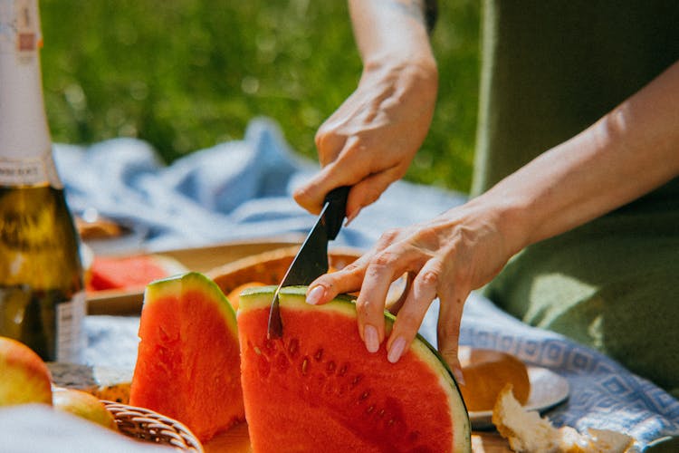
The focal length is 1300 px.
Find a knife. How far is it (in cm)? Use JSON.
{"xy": [311, 253], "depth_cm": 142.0}
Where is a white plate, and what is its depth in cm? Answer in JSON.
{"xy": [537, 399], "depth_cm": 157.3}
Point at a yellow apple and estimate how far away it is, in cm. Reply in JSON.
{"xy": [82, 406], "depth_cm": 119.6}
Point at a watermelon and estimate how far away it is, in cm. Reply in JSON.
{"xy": [189, 355], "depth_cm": 140.6}
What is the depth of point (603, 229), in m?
1.880
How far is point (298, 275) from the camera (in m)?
1.385
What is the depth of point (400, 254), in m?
1.319
